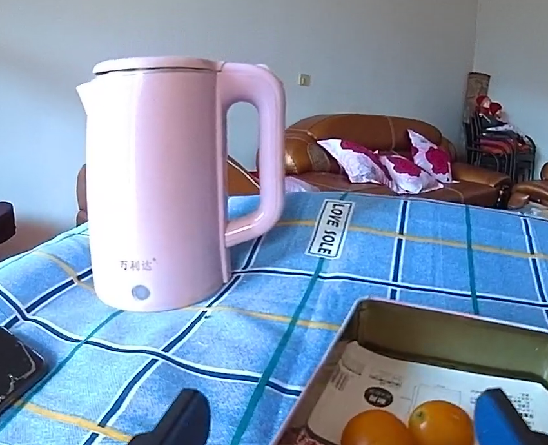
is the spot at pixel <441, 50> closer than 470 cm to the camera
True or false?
True

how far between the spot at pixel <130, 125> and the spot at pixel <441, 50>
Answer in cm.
410.5

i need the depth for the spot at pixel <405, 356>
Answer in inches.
10.2

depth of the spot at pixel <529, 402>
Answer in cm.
19.9

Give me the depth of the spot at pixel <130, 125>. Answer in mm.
298

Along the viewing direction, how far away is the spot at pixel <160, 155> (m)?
0.310

